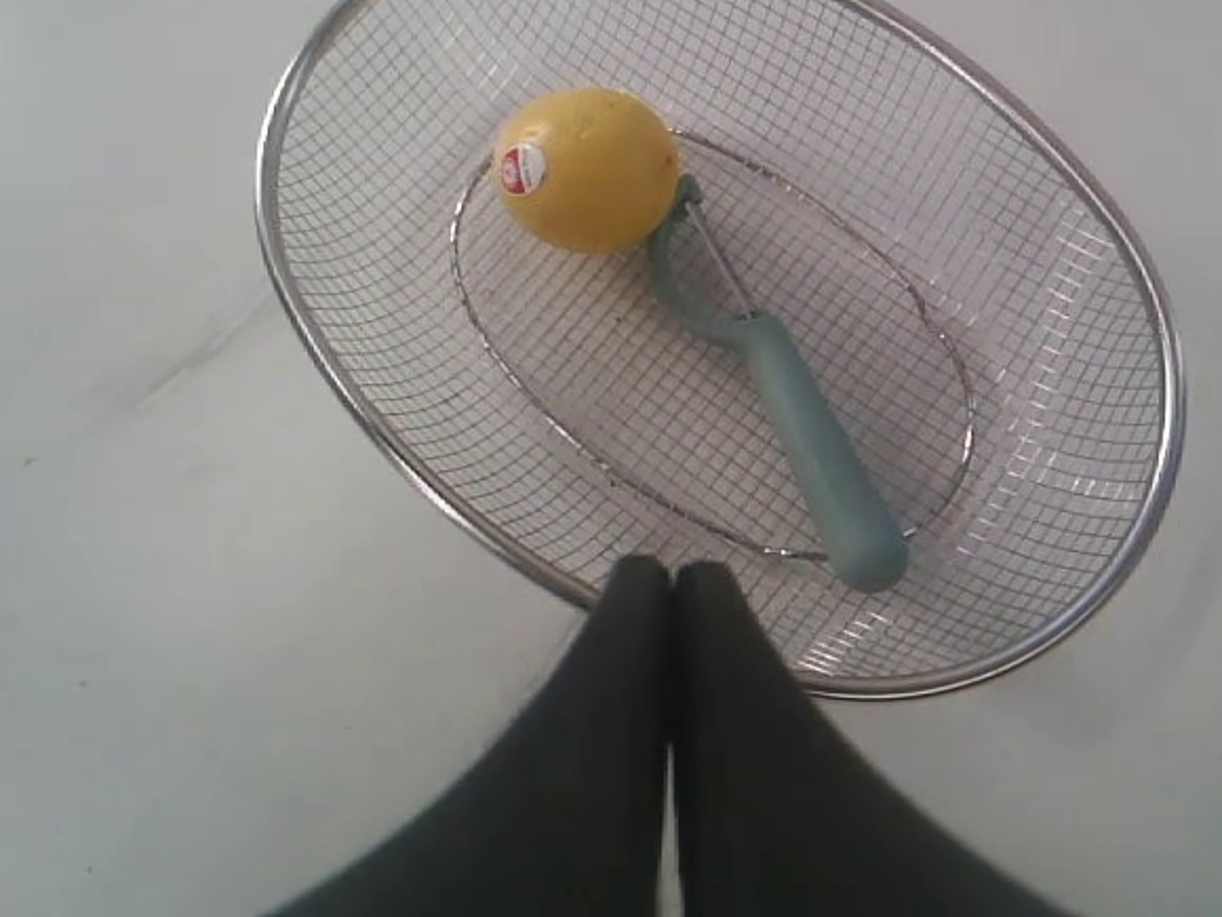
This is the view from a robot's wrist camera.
Toward the lemon, the peeler handle must move in the image in this vertical direction: up.
Carrying the peeler handle to the lemon means a horizontal move to the left in the frame.
